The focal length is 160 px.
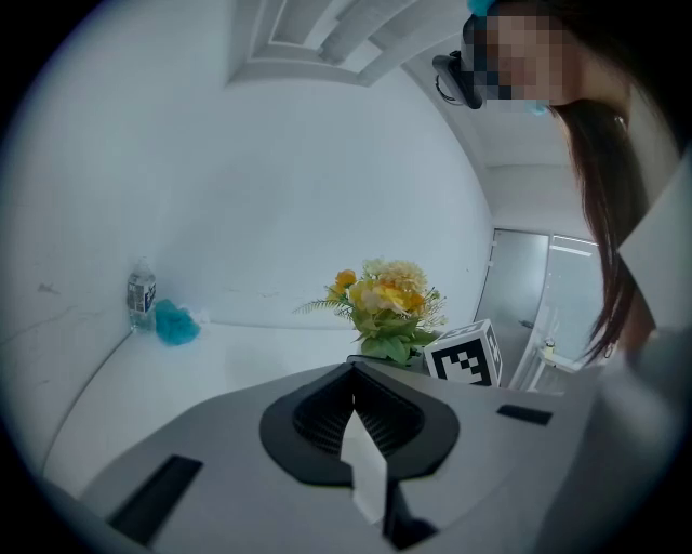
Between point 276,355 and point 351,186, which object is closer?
point 276,355

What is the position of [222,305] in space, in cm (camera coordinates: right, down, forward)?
(-42.4, 9.7, 47.7)

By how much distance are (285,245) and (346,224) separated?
0.266m

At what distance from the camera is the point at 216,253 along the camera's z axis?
17.43 inches

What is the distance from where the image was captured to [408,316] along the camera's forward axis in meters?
0.211

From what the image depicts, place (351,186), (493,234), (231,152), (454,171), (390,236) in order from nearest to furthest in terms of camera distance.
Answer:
(231,152) < (351,186) < (390,236) < (454,171) < (493,234)

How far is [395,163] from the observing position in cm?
74.0

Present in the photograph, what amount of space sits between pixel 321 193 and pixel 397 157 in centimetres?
51.1

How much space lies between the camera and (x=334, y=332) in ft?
2.382

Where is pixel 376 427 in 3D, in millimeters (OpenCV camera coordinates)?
(18, 87, 74)

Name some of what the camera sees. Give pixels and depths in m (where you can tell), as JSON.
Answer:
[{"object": "flowers", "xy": [383, 303], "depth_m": 0.217}, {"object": "water bottle", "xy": [141, 293]}]

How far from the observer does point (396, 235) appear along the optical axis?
33.02 inches

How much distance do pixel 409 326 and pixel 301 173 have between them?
0.601 meters

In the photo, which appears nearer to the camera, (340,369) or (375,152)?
(340,369)

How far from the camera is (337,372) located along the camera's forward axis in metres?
0.088

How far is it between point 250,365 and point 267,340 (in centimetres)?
14.3

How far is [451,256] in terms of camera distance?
127.0cm

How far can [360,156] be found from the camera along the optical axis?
63.0 cm
